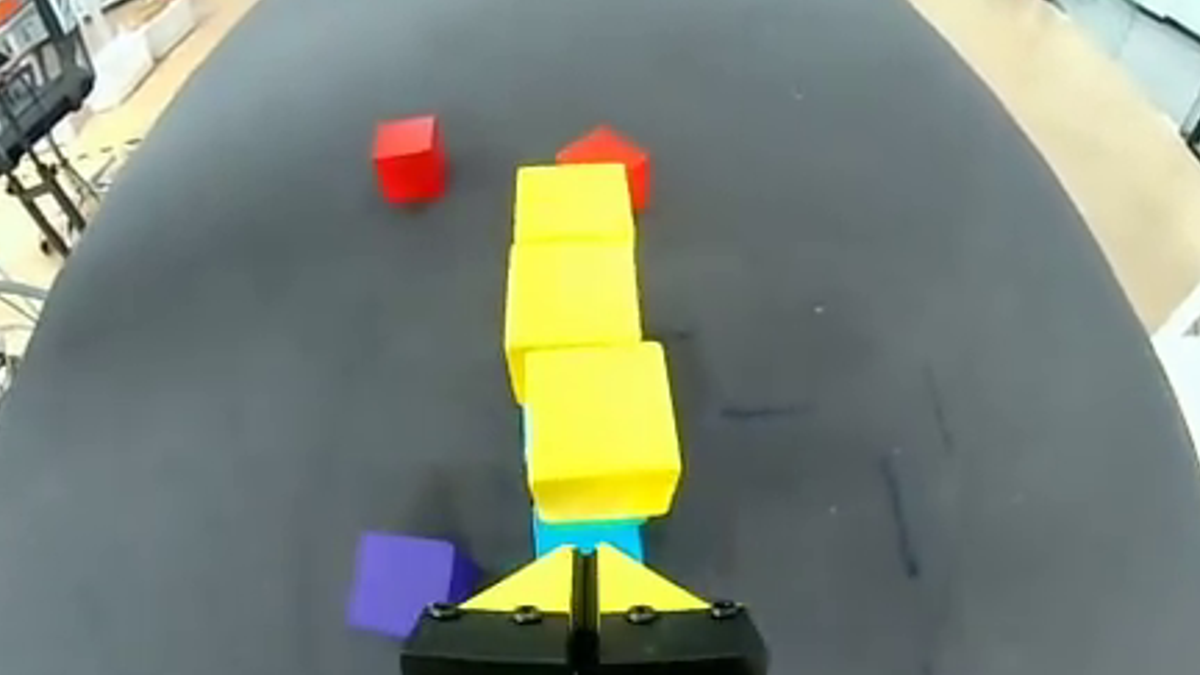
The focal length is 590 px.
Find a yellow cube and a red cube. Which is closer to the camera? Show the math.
Yellow cube: at (604, 454), depth: about 11.3 cm
Red cube: at (406, 148), depth: about 26.2 cm
Depths: 11.3 < 26.2
Answer: yellow cube
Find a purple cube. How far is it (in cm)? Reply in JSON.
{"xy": [406, 573], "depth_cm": 15.2}
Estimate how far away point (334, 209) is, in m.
0.28
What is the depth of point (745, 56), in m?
0.36
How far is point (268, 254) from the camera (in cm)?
26.3
